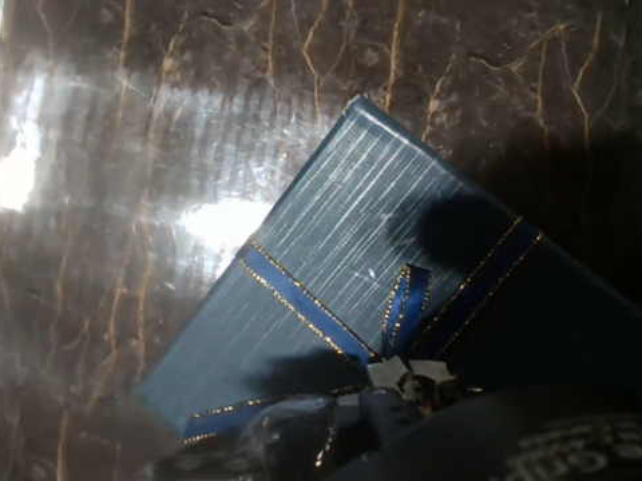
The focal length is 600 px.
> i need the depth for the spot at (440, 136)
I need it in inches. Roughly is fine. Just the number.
13
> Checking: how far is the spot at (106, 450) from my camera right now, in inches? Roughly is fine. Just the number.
13
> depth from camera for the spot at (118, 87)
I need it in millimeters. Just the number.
331
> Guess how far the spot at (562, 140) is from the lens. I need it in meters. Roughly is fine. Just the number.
0.33
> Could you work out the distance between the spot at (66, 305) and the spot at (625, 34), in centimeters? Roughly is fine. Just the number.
34
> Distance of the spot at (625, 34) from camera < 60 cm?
yes
